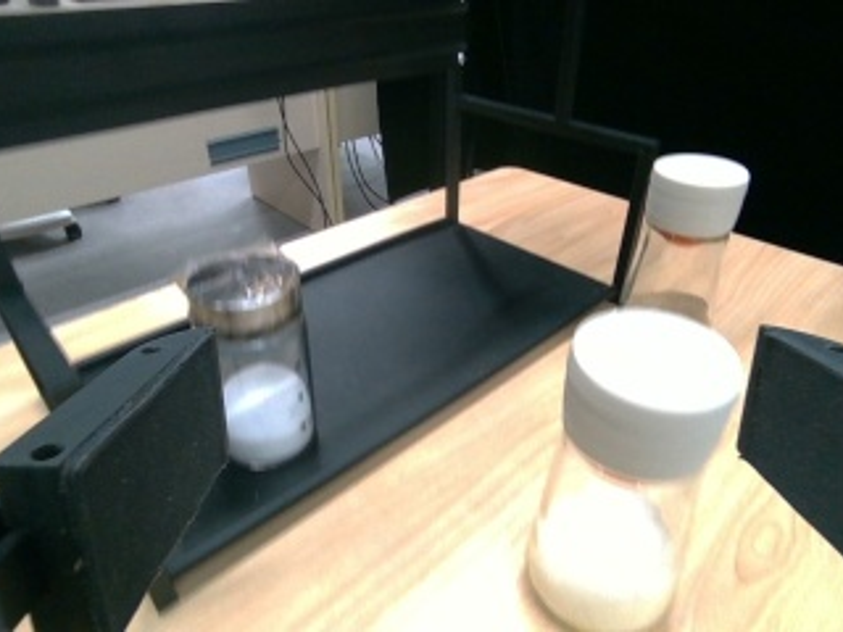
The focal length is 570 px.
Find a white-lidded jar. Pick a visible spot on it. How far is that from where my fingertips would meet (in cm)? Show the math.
Where the fingertips would meet: at (470, 349), depth: about 11.2 cm
White-lidded jar: at (699, 183), depth: about 33.9 cm
Ahead = object depth - fingertip depth = 33.9 - 11.2 = 22.7 cm
Right of the fingertips: about 15.9 cm
Down from the fingertips: about -8.6 cm
Total distance = sqrt(ahead^2 + right^2 + down^2) = sqrt(22.7^2 + 15.9^2 + (-8.6)^2) = 29.0 cm
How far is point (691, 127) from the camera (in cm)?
80.0
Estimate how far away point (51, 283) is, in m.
1.774
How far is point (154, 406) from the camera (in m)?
0.074
